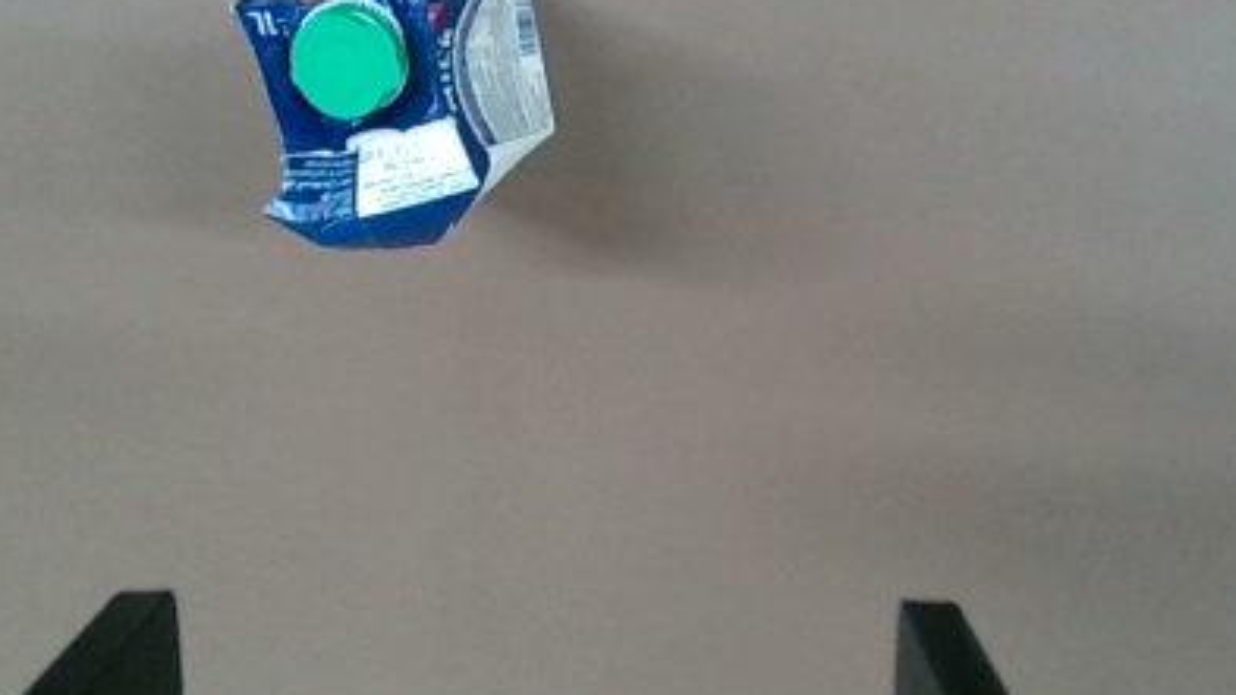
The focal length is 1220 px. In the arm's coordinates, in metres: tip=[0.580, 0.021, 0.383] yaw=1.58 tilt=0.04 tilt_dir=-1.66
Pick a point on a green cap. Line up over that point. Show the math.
Green cap: pixel (347, 58)
Where the gripper would land: (636, 224)
Error right in the image: about -0.073 m
Error up in the image: about 0.077 m
Image right, in the arm's axes = (cos(yaw), sin(yaw)) = (cos(1.58), sin(1.58)) = (-0.009, 1.000)
Image up, in the arm's axes = (-sin(yaw), cos(yaw)) = (-1.000, -0.009)
Move = error right * image right + error up * image up = -0.073 * (-0.009, 1.000) + 0.077 * (-1.000, -0.009) = (-0.076, -0.074) m
New position = tip + move = (0.580, 0.021) + (-0.076, -0.074) = (0.504, -0.053) m
Length of the move = sqrt((-0.076)^2 + (-0.074)^2) = 0.106 m
Lined up already (within 0.02 m)? 0.106 >= 0.02, so no
